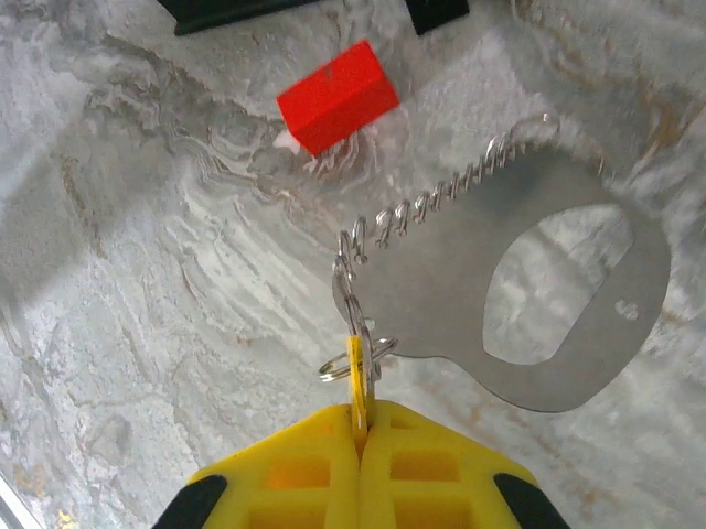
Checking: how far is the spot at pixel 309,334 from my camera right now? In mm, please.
Approx. 233 mm
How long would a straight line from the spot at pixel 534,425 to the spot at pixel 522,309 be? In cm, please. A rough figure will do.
Approx. 5 cm
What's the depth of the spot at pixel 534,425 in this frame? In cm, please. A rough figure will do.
Approx. 18 cm
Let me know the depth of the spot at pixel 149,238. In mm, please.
Approx. 299 mm
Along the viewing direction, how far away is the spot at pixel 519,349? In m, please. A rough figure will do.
Approx. 0.19 m
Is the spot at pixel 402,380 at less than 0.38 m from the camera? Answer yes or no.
Yes
